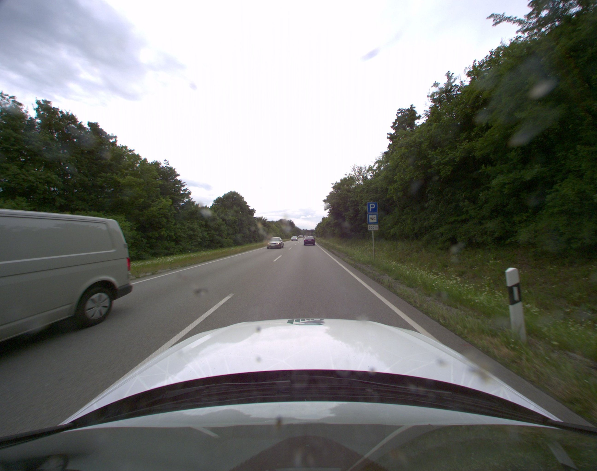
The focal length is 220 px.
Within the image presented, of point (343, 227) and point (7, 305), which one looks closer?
point (7, 305)

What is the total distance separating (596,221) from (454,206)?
584 cm

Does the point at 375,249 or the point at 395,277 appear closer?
the point at 395,277

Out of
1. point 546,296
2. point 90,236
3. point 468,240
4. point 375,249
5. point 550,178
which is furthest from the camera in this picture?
point 375,249

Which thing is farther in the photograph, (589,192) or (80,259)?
(589,192)

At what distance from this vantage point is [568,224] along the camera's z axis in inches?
232

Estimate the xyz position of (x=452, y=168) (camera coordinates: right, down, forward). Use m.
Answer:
(6.64, -2.85, 9.88)

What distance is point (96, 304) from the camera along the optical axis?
395cm

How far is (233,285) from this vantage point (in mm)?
6970

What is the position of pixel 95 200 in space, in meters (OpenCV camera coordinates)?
(-18.93, -3.02, 20.42)

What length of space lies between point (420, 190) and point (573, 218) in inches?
387

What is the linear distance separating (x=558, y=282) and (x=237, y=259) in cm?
1446

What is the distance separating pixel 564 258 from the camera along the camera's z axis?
6.01 metres

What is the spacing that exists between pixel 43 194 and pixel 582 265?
33.4 meters

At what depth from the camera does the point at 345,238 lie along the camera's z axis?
135ft

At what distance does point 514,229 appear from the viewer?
24.5ft

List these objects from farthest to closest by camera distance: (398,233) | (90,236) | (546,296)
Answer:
(398,233), (546,296), (90,236)

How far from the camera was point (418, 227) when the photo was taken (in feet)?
47.7

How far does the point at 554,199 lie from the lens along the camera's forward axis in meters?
6.27

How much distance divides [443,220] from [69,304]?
1359cm

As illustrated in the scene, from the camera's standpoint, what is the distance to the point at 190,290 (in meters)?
6.52

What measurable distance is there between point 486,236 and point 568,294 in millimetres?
3897

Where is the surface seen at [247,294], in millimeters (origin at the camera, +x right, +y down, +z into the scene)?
(-1460, 1566, 5907)
